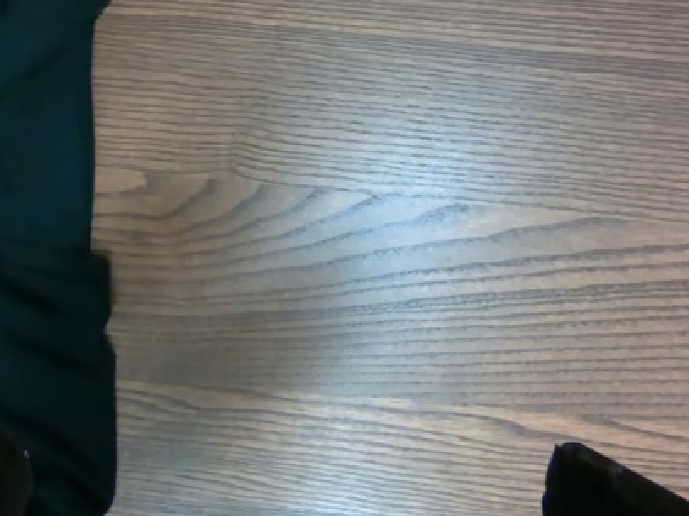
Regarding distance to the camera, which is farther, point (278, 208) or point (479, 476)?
point (479, 476)

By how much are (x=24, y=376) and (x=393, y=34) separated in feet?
0.93

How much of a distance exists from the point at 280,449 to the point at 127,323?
0.12m

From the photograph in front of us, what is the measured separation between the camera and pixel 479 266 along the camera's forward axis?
331 mm

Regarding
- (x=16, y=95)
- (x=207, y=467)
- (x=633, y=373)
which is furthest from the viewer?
(x=633, y=373)

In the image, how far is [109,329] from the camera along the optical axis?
308 millimetres

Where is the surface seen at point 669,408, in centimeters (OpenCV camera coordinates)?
(19.5, 9.1, 35.0)

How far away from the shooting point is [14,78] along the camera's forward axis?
0.28 meters

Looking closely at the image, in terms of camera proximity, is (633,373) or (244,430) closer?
(244,430)

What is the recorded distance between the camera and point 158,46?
0.995 feet

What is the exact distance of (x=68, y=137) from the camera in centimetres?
29.3

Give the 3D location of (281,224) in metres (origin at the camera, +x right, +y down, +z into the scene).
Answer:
(-0.037, -0.019, 0.317)

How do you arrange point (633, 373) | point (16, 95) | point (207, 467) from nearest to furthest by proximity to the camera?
point (16, 95)
point (207, 467)
point (633, 373)

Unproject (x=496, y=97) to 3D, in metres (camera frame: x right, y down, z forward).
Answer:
(0.086, -0.092, 0.327)

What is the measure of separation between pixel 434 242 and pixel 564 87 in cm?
11.6

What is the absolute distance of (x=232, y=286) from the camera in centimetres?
31.5

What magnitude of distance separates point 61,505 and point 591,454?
305mm

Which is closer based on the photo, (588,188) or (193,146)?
(193,146)

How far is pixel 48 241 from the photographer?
29.3cm

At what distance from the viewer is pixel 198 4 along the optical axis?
1.000ft

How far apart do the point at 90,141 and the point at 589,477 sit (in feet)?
0.97

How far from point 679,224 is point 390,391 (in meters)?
0.20

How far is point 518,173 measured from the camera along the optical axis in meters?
0.33
